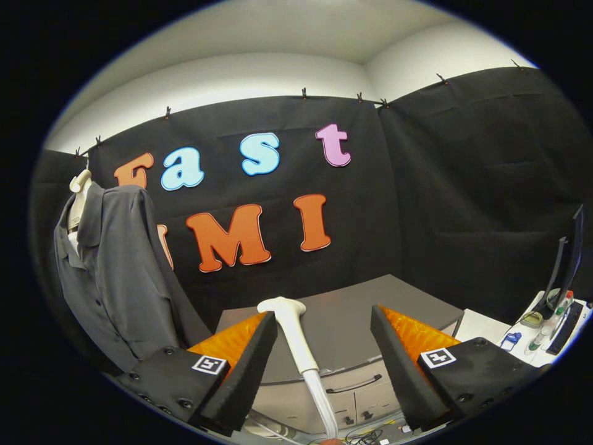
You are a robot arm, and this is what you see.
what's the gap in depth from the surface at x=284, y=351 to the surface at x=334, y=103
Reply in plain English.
It's 81.6 centimeters farther away.
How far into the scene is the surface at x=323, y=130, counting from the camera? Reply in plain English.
That's 111.0 centimeters.
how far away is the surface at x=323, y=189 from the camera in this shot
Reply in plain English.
About 111.0 centimeters from the camera.
